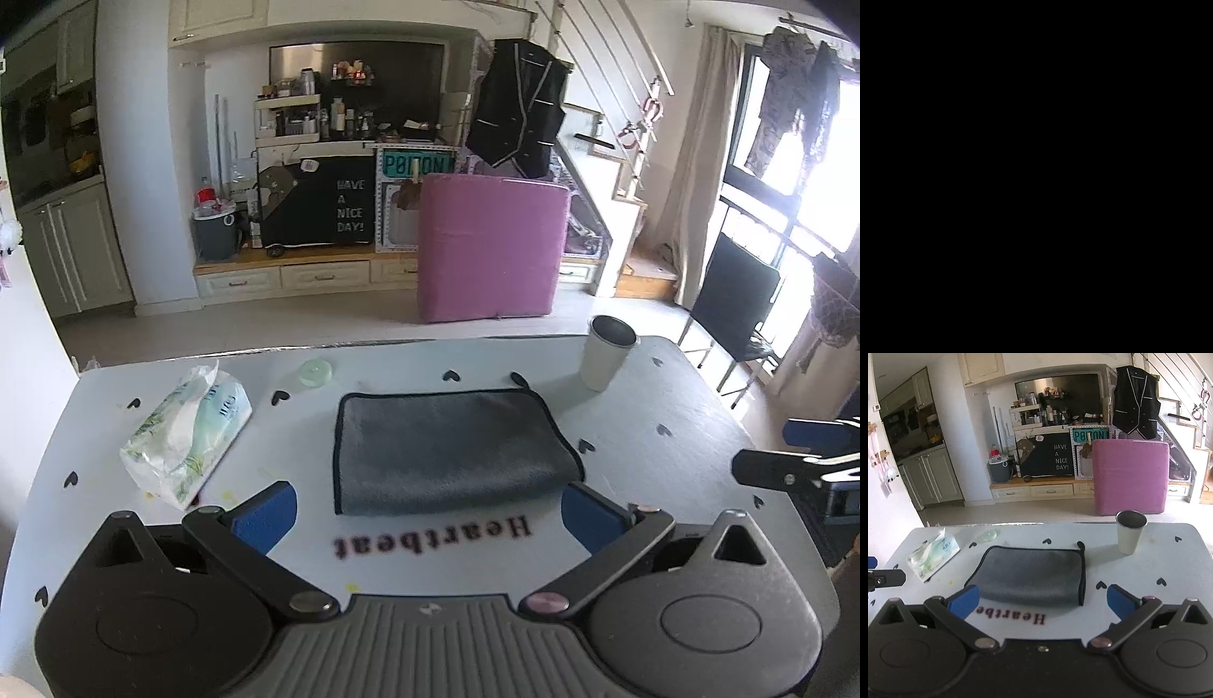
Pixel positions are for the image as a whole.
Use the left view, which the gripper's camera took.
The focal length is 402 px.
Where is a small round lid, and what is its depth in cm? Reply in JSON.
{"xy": [316, 371], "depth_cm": 58.6}
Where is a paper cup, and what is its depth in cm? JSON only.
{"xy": [608, 352], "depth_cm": 55.5}
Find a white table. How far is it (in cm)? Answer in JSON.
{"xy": [672, 409], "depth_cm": 60.0}
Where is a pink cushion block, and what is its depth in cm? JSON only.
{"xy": [492, 247], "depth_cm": 184.6}
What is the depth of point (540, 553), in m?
0.409
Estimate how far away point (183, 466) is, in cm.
38.4
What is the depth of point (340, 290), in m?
2.125
